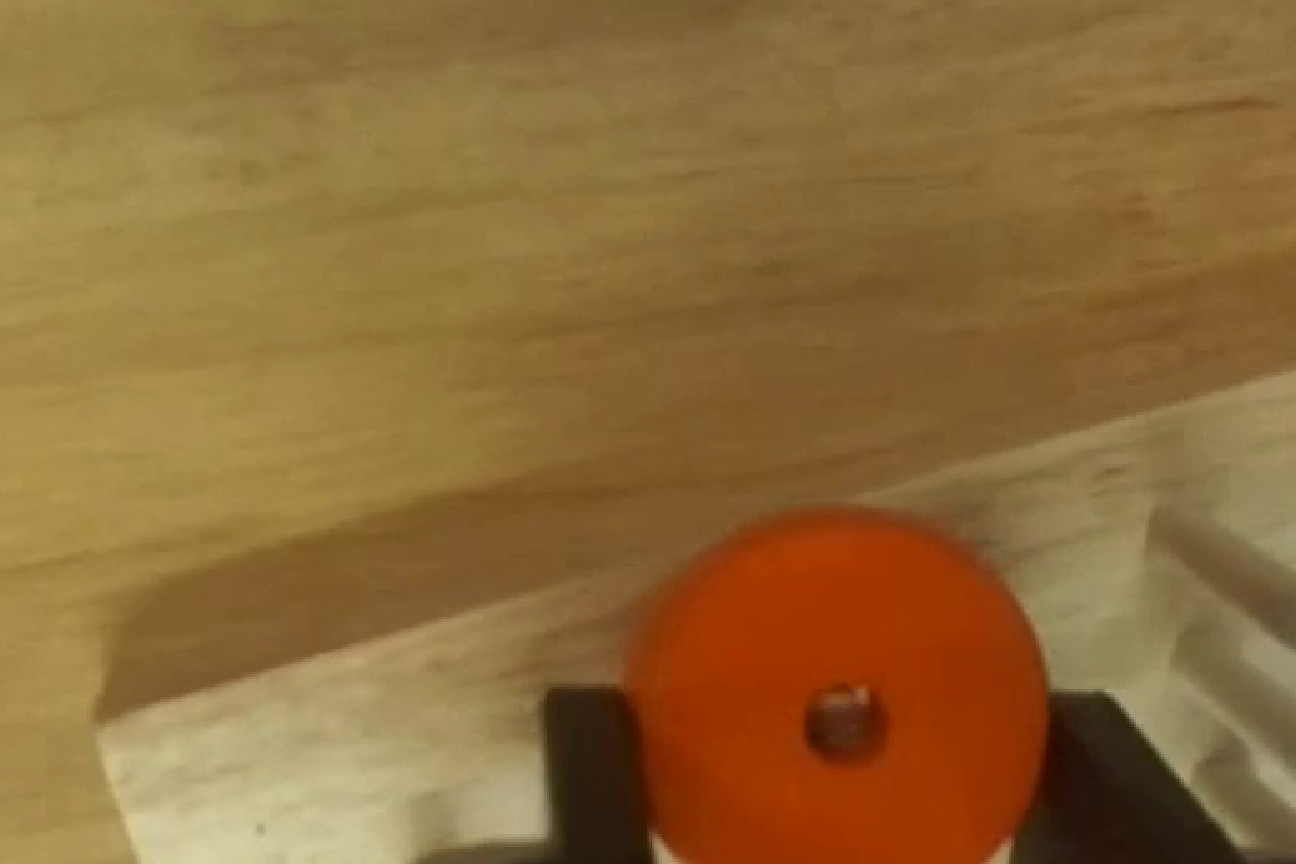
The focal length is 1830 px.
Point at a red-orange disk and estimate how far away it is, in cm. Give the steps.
Location: (837, 680)
Endpoints: (645, 757), (1044, 674)
Apparent size = √((1044 − 645)² + (757 − 674)²) = 408 px
Real size ≈ 3.3 cm
Distance from the camera = focal length × real size / apparent size = 1830 × 3.3 / 408 = 14.8 cm
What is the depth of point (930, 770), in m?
0.151
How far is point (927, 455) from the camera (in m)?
0.186
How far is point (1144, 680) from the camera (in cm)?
17.8
